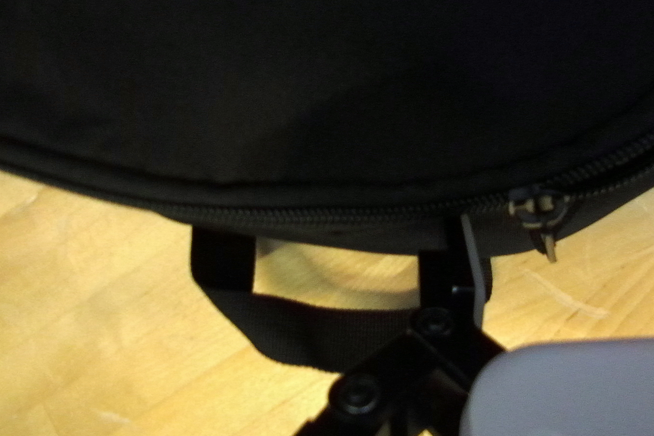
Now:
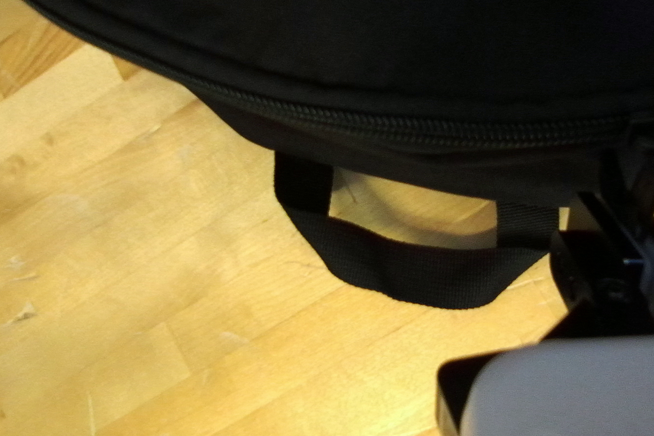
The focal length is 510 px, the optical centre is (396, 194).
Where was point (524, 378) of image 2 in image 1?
on the gripper
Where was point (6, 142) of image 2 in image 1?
out of view
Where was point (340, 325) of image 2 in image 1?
[224, 401]
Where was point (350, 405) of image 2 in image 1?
out of view
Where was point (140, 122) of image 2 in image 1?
[15, 192]
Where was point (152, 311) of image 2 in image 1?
[29, 393]
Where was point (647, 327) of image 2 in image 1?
on the gripper
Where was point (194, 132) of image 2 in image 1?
[73, 201]
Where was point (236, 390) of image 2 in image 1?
out of view
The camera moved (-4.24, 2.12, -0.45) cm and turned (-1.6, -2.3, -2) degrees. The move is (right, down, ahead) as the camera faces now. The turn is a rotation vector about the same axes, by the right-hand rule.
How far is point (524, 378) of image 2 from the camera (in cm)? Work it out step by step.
In image 1: it moves with the camera, so can't triangulate
Estimated depth ≈ 7.6 cm
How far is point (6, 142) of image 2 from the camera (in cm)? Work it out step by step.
In image 1: out of view, so can't triangulate
Estimated depth ≈ 25.8 cm
